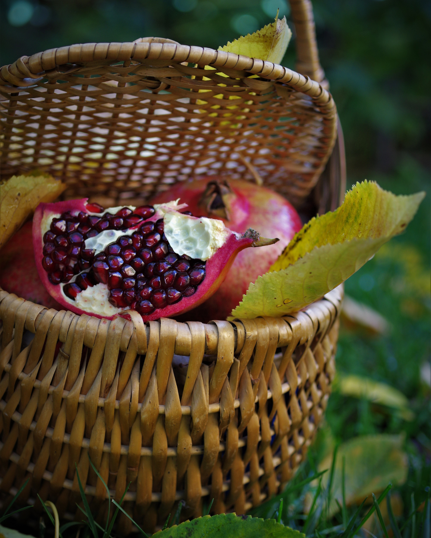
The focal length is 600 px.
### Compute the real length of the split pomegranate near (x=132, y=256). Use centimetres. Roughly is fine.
11 cm

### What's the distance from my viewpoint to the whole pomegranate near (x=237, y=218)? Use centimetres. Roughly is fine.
33 cm

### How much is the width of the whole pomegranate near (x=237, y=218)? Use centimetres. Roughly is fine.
8 cm

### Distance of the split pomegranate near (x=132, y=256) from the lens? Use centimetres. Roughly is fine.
27 cm

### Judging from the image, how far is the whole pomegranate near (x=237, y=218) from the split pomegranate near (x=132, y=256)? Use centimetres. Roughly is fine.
8 cm

